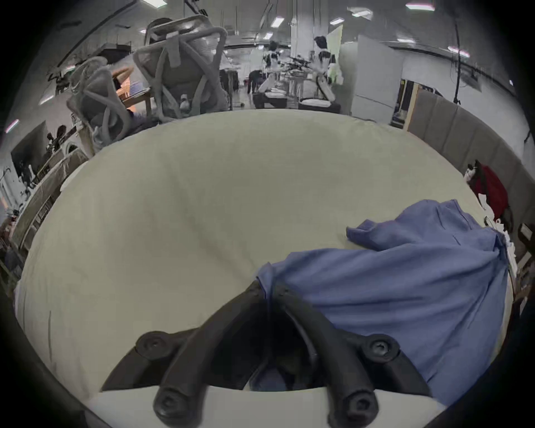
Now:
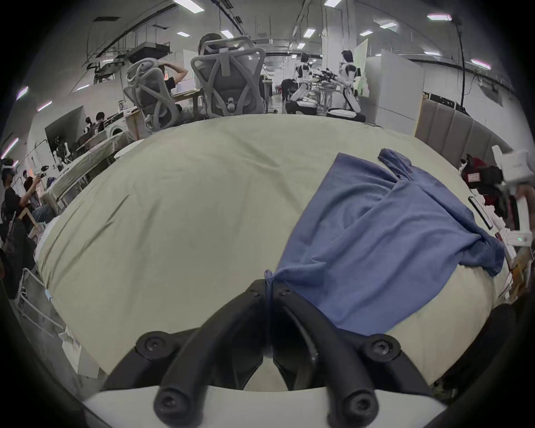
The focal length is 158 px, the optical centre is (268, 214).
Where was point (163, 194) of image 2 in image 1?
out of view
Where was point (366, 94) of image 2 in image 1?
[339, 81]
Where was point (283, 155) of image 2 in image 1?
[261, 224]
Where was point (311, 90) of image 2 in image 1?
[279, 80]
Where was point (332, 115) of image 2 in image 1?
[304, 105]
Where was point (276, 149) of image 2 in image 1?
[245, 200]
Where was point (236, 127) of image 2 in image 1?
[181, 140]
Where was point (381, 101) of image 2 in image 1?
[356, 89]
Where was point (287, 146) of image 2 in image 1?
[267, 187]
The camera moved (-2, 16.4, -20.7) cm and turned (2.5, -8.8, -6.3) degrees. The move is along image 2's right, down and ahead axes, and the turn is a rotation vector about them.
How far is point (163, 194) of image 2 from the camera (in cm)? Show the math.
Match in image 1: out of view, so can't triangulate
Estimated depth ≈ 27.2 cm
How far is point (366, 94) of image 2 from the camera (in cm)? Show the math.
Match in image 1: (339, 81)
Lens distortion: too large to triangulate
Estimated depth ≈ 218.9 cm
